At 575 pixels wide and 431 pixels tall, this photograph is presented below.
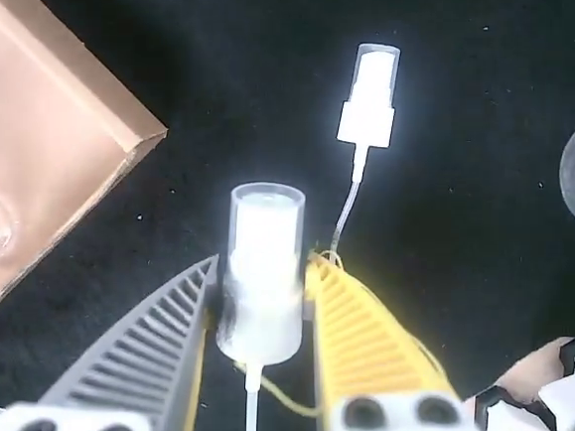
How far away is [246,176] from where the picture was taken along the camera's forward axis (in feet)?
0.741

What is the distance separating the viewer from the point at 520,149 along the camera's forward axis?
0.744 feet

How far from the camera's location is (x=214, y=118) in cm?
21.9

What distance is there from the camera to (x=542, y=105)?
22.3 centimetres

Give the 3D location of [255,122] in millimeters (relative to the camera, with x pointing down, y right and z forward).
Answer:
(-46, -16, 220)

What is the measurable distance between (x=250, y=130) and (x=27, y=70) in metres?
0.111

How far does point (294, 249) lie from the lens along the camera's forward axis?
11.7cm

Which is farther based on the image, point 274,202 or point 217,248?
point 217,248

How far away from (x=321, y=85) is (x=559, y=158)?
0.412 feet

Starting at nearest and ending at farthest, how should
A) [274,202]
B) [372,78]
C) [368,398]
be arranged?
1. [368,398]
2. [274,202]
3. [372,78]

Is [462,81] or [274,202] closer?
[274,202]

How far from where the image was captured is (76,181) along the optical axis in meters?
0.224

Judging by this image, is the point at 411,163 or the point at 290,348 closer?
the point at 290,348

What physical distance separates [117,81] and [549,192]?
0.720 feet

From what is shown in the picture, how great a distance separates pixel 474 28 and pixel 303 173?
0.106m

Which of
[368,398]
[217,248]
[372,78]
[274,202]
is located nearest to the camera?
[368,398]

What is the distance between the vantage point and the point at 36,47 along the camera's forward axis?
0.159m

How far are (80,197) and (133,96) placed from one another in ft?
0.196

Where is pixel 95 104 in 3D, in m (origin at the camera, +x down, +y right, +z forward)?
(-0.040, -0.070, 0.163)

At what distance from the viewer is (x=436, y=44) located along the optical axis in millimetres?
214

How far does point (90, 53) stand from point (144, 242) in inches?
3.73

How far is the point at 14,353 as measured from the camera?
0.248 metres

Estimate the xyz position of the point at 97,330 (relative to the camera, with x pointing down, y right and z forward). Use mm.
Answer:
(62, -102, 244)
